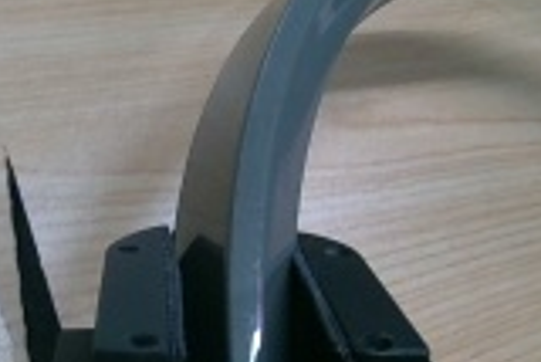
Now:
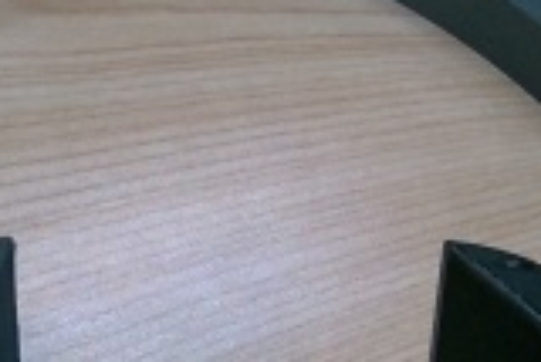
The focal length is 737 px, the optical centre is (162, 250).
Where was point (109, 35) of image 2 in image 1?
[394, 147]
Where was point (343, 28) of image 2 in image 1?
out of view
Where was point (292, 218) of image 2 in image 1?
[525, 307]
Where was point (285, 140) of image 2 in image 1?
[517, 239]
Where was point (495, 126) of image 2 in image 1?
out of view
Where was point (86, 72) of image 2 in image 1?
[381, 181]
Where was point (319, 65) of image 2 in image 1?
[534, 171]
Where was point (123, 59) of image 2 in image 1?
[405, 169]
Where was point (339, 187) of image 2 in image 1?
out of view
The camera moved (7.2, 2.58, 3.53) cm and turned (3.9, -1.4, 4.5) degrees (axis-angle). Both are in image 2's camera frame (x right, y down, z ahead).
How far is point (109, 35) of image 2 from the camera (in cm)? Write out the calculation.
Match in image 1: (394, 147)
Lens distortion: small
Without the rotation = (394, 147) rotated by (-3.9, 1.4, -4.5) degrees = (405, 179)
Disparity in x = 405 − 109 = 296 px
Pixels from centre = 405 − 162 = 243 px
Depth = (focal length × move right − pixels from centre × move ahead) ÷ disparity = (737 × 7.2 − 243 × 3.53) ÷ 296 = (5306.4 − 857.79) ÷ 296 = 4448.61 ÷ 296 = 15.0 cm
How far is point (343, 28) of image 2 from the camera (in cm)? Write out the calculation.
Match in image 1: out of view, so can't triangulate
Depth ≈ 17.8 cm
